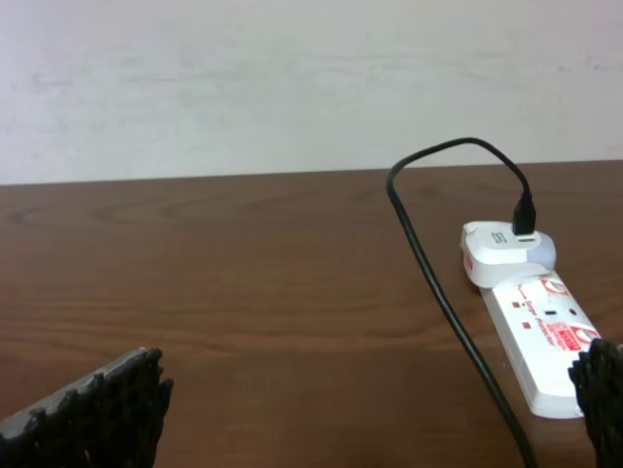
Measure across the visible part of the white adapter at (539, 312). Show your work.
Physical span: about 6.3 cm
Endpoints: (498, 332), (572, 297)
Span in pixels = sqrt((572 - 498)^2 + (332 - 297)^2) = 82 px
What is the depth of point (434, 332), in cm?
32.8
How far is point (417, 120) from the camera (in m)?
0.585
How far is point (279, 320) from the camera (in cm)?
34.9
